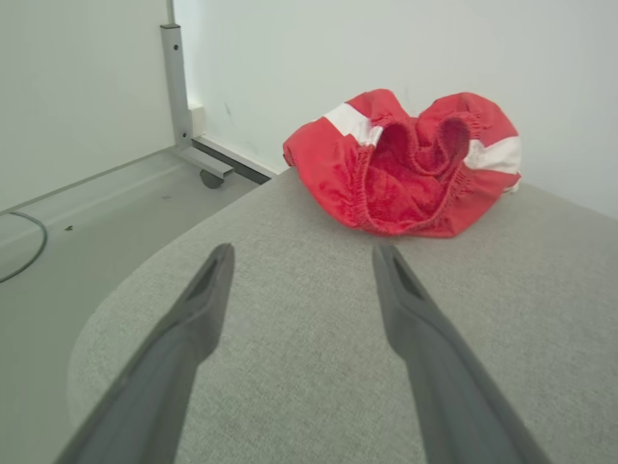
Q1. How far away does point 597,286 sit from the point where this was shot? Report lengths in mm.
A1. About 310 millimeters

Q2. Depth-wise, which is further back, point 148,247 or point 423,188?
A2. Point 148,247

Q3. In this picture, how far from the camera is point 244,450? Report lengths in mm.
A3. About 198 millimeters

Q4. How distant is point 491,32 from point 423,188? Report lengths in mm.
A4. About 406 millimeters

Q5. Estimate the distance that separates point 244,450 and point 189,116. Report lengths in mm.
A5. About 904 millimeters

